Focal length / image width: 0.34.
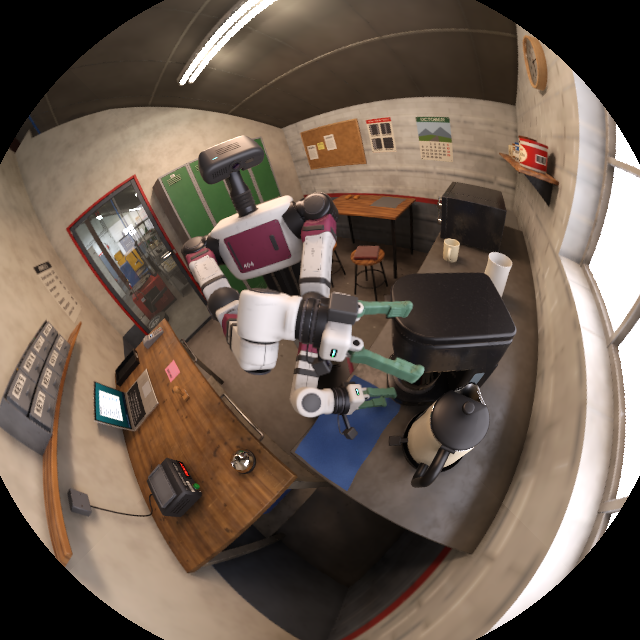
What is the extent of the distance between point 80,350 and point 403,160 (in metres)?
3.285

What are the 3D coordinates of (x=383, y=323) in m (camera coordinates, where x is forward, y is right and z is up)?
(1.880, 0.574, -0.032)

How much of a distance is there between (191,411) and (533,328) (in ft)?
4.593

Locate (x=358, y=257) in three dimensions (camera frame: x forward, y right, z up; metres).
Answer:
(1.841, 0.344, 0.559)

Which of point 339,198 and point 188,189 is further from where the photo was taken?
point 339,198

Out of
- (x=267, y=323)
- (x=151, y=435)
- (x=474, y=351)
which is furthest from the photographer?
(x=151, y=435)

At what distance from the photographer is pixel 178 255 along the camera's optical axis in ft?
6.454

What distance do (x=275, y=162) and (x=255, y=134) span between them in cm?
52.9

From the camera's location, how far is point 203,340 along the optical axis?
234.7 cm

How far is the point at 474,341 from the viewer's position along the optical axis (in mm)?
289

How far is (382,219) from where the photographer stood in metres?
2.533

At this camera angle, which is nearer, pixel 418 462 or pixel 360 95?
pixel 418 462

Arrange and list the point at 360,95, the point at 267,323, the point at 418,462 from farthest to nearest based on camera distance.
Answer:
the point at 360,95 > the point at 418,462 > the point at 267,323

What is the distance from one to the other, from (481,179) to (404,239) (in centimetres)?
131.4

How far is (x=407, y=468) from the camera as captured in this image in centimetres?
41.6

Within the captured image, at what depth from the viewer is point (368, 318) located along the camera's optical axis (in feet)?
6.444

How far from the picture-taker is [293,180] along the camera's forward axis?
276.8 cm

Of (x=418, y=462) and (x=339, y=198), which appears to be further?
(x=339, y=198)

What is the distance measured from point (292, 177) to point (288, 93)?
4.744 feet

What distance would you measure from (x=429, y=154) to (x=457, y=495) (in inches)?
101.04

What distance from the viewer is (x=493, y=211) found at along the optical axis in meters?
0.708

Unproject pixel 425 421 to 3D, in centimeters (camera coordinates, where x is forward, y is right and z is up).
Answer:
(33.8, 19.8, -19.1)

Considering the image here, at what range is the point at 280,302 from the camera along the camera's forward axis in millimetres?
261
